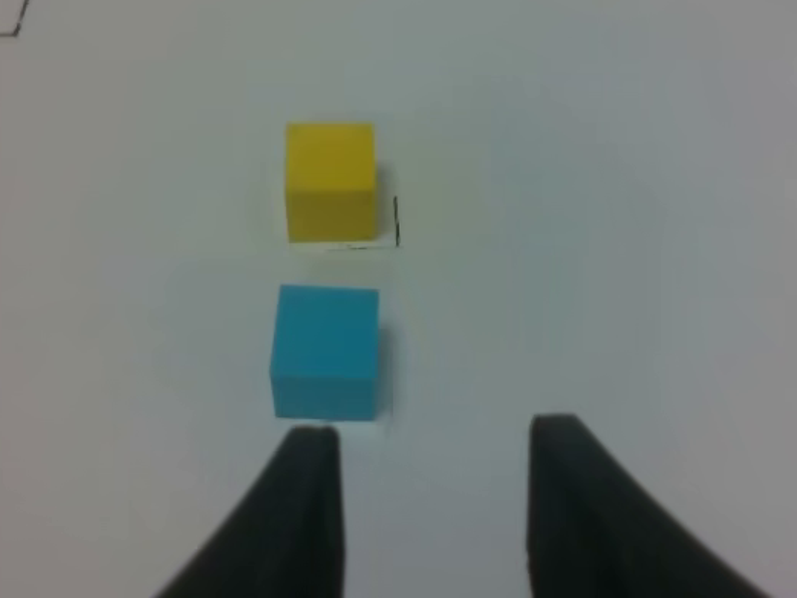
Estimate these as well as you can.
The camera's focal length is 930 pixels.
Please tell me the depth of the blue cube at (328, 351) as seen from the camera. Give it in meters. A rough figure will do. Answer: 0.36 m from the camera.
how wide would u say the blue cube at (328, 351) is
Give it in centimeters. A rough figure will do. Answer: 4 cm, roughly.
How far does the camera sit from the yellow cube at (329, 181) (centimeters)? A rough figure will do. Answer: Depth: 41 cm.
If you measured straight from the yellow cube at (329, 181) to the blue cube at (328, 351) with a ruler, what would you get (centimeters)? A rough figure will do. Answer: That's roughly 8 cm.
